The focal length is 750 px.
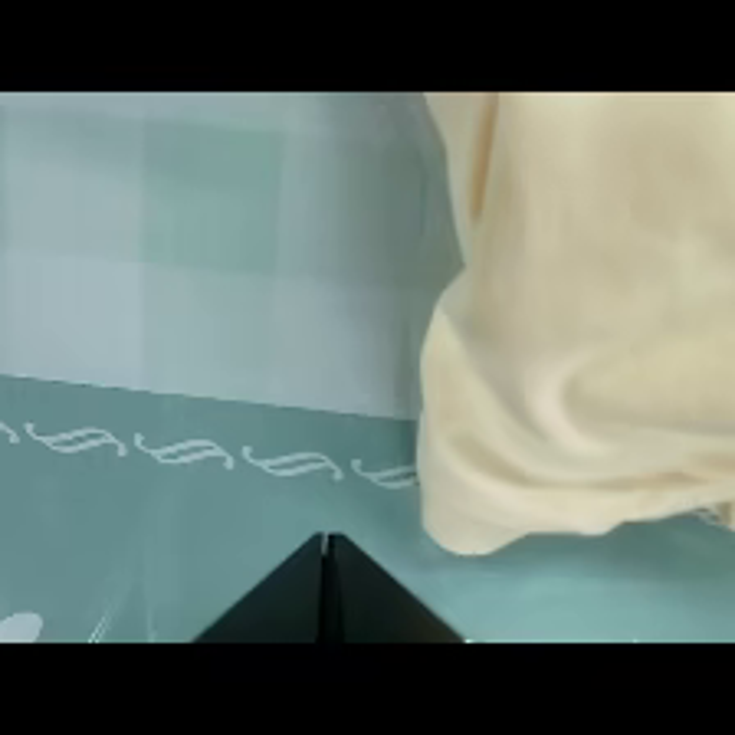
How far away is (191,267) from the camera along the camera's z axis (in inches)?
9.36

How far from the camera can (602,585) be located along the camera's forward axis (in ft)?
0.88

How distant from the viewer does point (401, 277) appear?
236 mm

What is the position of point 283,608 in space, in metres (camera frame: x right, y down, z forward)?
(-0.007, 0.039, 0.145)

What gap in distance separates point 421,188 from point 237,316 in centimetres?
7.0

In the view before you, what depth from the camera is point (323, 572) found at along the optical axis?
17.2 centimetres

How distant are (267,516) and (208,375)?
5.5cm

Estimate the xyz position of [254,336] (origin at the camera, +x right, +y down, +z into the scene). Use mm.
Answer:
(-21, -23, 244)

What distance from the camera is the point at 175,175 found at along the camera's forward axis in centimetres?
22.9

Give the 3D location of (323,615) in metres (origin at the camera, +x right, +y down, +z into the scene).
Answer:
(0.001, 0.049, 0.179)

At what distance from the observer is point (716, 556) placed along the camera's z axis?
0.26 m

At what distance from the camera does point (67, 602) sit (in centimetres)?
28.0

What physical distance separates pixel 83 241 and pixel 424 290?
0.356 ft

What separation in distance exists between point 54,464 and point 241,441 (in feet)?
0.22

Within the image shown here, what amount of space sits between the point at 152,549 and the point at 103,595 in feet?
0.09

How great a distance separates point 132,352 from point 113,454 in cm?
3.7

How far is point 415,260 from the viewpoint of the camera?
0.23 m

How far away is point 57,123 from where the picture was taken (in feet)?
0.74
